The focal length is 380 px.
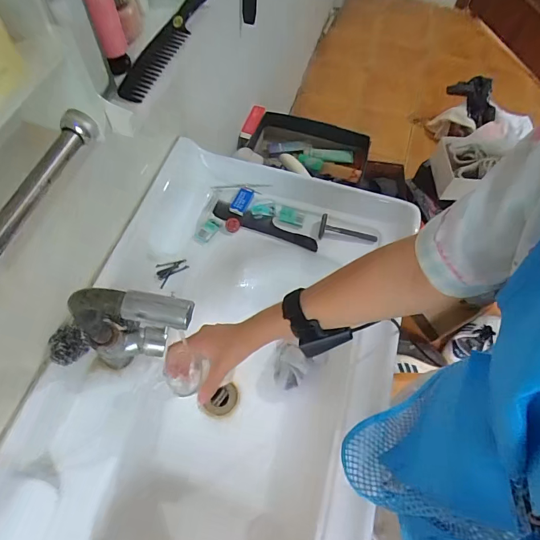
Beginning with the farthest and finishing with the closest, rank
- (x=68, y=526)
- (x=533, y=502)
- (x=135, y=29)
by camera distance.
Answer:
1. (x=68, y=526)
2. (x=135, y=29)
3. (x=533, y=502)

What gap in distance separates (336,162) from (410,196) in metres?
0.444

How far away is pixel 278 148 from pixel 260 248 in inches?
22.10

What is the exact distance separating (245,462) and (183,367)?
8.90 inches

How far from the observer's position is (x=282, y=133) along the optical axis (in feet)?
3.853

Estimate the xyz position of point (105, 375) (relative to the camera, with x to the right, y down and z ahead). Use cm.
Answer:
(-24.6, 15.7, 57.3)

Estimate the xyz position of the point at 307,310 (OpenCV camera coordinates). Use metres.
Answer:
(0.043, 0.047, 0.444)

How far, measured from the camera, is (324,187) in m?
0.698

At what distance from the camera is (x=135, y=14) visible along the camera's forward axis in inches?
15.57

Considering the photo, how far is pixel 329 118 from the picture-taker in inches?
74.59

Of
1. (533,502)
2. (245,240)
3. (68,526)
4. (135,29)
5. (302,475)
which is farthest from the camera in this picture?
(245,240)

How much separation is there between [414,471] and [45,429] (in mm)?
479

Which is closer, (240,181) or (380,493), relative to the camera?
(380,493)

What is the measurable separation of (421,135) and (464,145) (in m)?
0.274

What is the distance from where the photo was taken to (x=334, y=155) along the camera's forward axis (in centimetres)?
114.6

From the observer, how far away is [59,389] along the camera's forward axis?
532 mm

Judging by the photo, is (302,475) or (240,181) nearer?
(302,475)

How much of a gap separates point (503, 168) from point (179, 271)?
1.670 feet

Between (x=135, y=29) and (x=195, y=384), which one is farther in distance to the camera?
(x=195, y=384)

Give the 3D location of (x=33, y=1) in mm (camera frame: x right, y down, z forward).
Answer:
(-164, -185, 266)

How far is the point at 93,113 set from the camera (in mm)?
331

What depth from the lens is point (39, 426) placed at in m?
0.511

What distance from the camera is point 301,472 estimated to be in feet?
1.961
